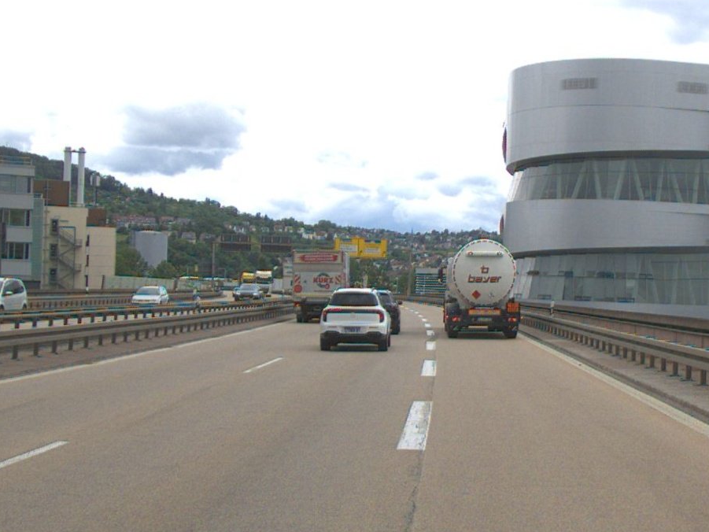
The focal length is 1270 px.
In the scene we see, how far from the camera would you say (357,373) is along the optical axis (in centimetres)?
2458

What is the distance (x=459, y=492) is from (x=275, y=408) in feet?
24.1

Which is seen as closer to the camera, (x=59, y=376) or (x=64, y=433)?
(x=64, y=433)

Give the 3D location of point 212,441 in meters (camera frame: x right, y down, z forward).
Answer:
(-1.49, 1.75, 13.43)

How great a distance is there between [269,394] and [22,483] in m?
9.01

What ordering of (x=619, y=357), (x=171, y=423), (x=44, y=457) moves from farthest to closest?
1. (x=619, y=357)
2. (x=171, y=423)
3. (x=44, y=457)

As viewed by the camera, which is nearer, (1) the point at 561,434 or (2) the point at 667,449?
(2) the point at 667,449

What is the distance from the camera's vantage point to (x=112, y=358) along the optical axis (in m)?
29.3

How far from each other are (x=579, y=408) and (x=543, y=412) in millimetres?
863

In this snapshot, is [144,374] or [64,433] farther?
[144,374]

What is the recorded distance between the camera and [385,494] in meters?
9.87

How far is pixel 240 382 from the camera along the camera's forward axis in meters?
21.8

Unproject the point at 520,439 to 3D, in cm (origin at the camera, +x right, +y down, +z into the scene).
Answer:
(180, 180, 1371)

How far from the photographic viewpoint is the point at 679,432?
14359mm

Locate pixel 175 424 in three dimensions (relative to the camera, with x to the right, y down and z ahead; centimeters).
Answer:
(-211, 178, 1512)

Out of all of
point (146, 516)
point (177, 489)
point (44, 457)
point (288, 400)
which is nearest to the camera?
point (146, 516)

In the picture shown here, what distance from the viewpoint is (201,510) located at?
9173 mm

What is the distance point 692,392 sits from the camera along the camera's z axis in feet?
63.2

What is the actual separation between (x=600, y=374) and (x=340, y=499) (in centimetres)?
1579

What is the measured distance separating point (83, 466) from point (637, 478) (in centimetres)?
490

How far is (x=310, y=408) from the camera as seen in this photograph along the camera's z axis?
1713 centimetres

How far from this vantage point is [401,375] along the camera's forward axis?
2401 cm

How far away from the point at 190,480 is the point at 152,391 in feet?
30.6
